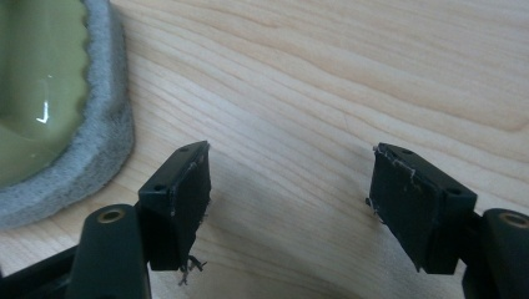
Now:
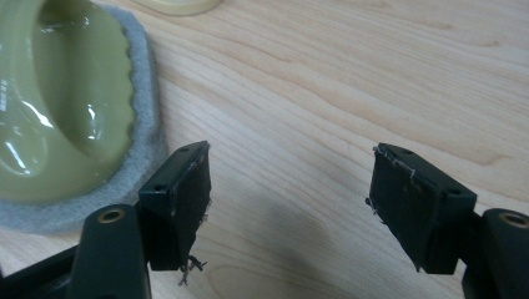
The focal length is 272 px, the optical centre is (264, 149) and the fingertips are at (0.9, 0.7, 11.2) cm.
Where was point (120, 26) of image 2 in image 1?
out of view
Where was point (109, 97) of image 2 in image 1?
[55, 68]
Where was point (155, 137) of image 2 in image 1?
[115, 114]
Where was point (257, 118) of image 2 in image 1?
[238, 91]
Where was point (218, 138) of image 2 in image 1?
[193, 115]
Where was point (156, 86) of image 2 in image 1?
[123, 60]
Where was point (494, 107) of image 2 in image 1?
[522, 65]
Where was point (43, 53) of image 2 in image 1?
out of view
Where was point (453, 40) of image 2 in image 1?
out of view
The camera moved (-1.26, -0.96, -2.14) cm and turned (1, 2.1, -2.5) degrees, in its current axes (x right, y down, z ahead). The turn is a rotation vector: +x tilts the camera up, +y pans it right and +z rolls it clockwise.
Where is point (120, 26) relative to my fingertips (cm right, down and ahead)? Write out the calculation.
Same point in image 1: out of view, so can't triangulate
Depth by eye ≈ 15.2 cm
Right of the camera = (x − centre x) × depth ÷ focal length = (120 − 264) × 15.2 ÷ 272 = -8.0 cm
Down from the camera = (y − centre y) × depth ÷ focal length = (26 − 149) × 15.2 ÷ 272 = -6.9 cm
Offset = (right, down, depth) − fingertips = (-8.0, -6.9, 15.2) − (0.9, 0.7, 11.2) = (-8.9, -7.6, 4.0) cm
Between the fingers? no
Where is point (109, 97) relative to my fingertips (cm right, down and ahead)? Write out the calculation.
Same point in image 1: (55, 68)
Lens distortion: small
Without the rotation = (55, 68) rotated by (-1, -2.1, 2.5) degrees = (44, 61)
Parallax in x = 44 − 109 = -65 px
Pixels from centre = 44 − 264 = -220 px
Depth = (focal length × move right − pixels from centre × move ahead) ÷ parallax = (272 × (-1.26) − (-220) × (-2.14)) ÷ (-65) = (-342.72 − 470.8) ÷ (-65) = -813.52 ÷ (-65) = 12.5 cm
Right of the camera = (x − centre x) × depth ÷ focal length = (109 − 264) × 12.5 ÷ 272 = -7.1 cm
Down from the camera = (y − centre y) × depth ÷ focal length = (97 − 149) × 12.5 ÷ 272 = -2.4 cm
Offset = (right, down, depth) − fingertips = (-7.1, -2.4, 12.5) − (0.9, 0.7, 11.2) = (-8.0, -3.1, 1.3) cm
Between the fingers? no
